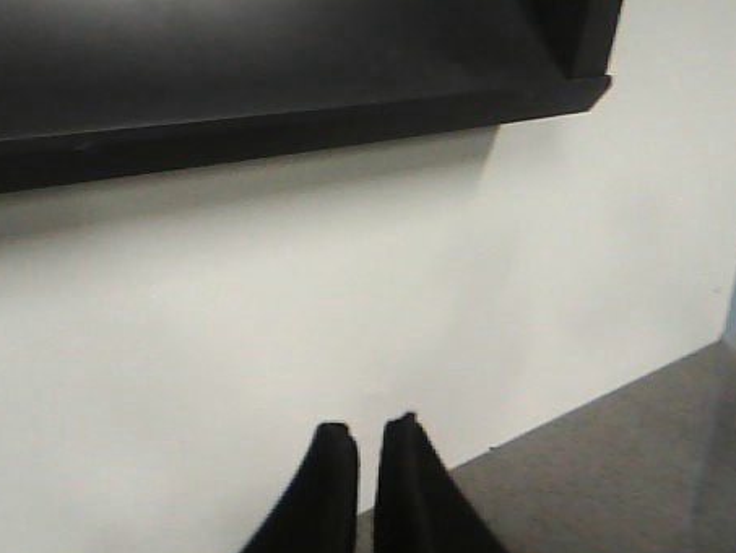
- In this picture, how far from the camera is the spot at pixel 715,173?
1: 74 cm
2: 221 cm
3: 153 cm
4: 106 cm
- 1
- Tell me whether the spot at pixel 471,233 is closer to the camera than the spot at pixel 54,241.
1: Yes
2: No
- 2
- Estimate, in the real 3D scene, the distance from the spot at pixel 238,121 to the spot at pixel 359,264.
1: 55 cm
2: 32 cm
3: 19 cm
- 3
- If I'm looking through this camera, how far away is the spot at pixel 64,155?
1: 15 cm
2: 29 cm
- 2
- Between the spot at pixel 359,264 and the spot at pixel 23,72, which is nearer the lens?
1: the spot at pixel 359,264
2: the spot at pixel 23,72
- 2
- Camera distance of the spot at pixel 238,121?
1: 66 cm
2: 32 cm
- 2
